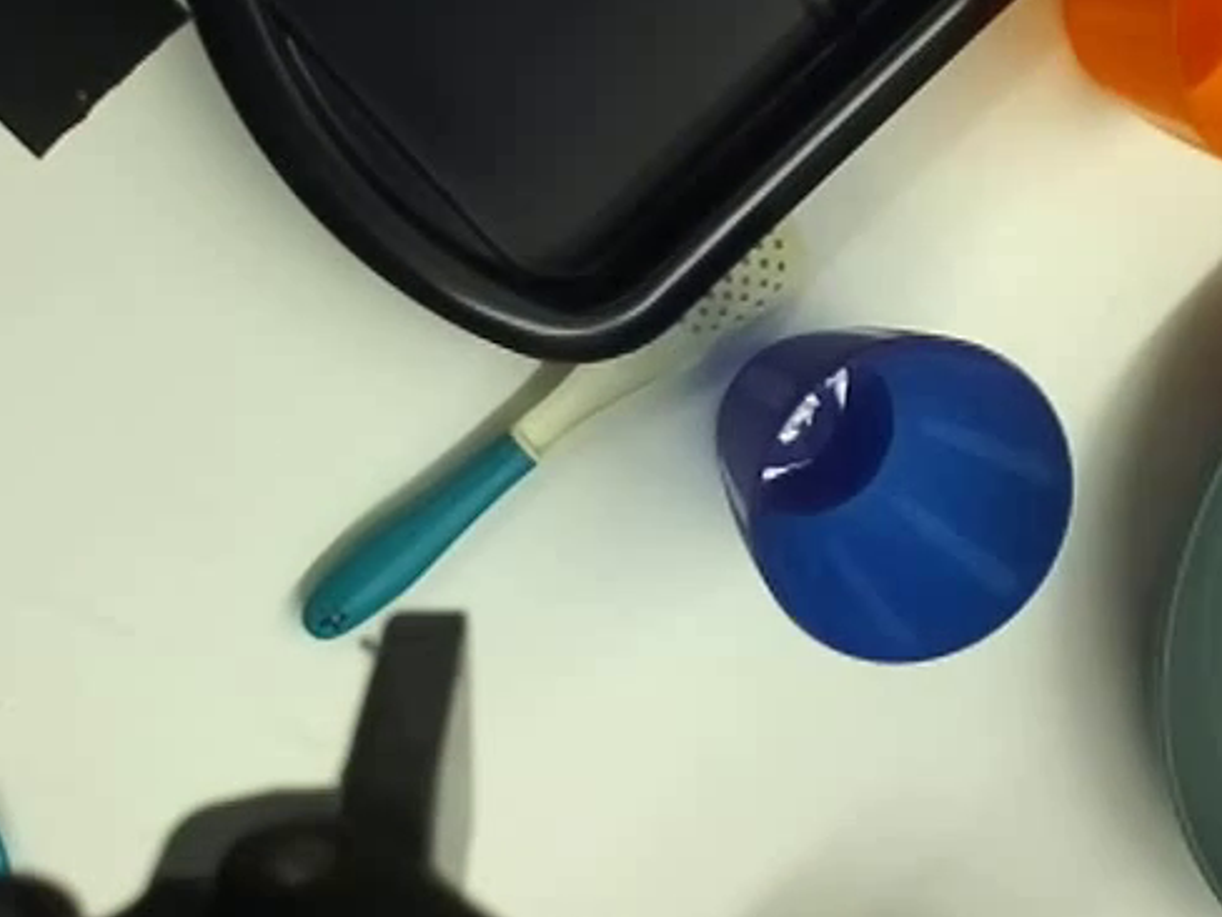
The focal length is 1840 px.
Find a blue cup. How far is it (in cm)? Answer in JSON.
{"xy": [890, 439], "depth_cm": 50.2}
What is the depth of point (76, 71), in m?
0.441
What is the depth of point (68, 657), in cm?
47.6
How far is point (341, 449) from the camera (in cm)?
47.8
